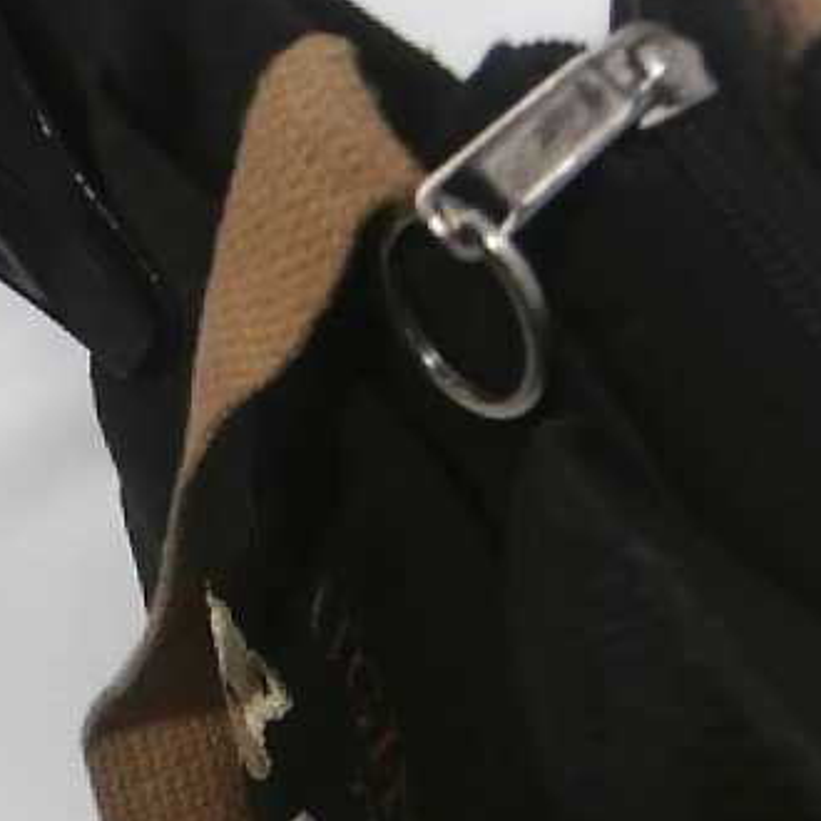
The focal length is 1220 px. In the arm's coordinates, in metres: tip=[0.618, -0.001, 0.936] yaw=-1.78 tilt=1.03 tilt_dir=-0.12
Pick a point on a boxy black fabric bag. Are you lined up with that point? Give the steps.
Boxy black fabric bag: at (396, 727)
Spot straight below the gripper: (307, 721)
Gap right in the picture: about 0.012 m
Gap up in the picture: about -0.006 m
Picture right, in the arm's axes = (cos(yaw), sin(yaw)) = (cos(-1.78), sin(-1.78)) = (-0.208, -0.978)
Picture up, in the arm's axes = (-sin(yaw), cos(yaw)) = (0.978, -0.208)
Move = gap right * picture right + gap up * picture up = 0.012 * (-0.208, -0.978) + (-0.006) * (0.978, -0.208) = (-0.008, -0.010) m
Target = tip + move = (0.618, -0.001) + (-0.008, -0.010) = (0.610, -0.011) m
Length of the move = sqrt((-0.008)^2 + (-0.010)^2) = 0.013 m
Lined up (within 0.02 m)? 0.013 < 0.02, so yes
